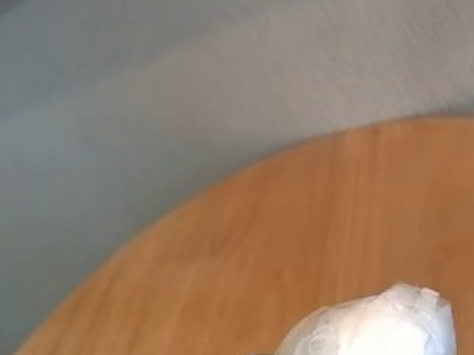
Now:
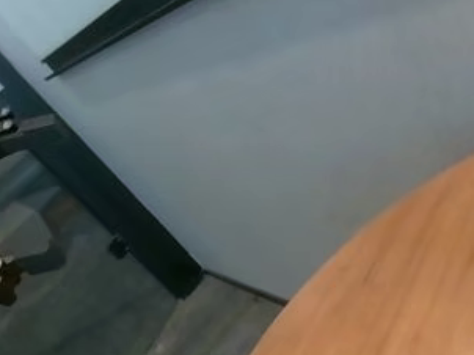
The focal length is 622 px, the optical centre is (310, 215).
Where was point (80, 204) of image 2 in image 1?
out of view
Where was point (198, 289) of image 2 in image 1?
out of view
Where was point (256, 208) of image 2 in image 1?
out of view
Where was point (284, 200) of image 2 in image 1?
[7, 295]
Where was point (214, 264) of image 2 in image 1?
out of view
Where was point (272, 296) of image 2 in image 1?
out of view
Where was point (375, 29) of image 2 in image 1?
[37, 113]
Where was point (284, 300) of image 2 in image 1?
out of view
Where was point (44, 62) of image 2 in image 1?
out of view
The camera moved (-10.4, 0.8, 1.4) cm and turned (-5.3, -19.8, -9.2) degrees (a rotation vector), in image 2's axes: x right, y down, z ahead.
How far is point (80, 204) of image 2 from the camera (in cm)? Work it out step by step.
In image 1: out of view, so can't triangulate
Depth ≈ 236.6 cm
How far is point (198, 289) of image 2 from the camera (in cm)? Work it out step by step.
In image 1: out of view, so can't triangulate
Depth ≈ 263.0 cm
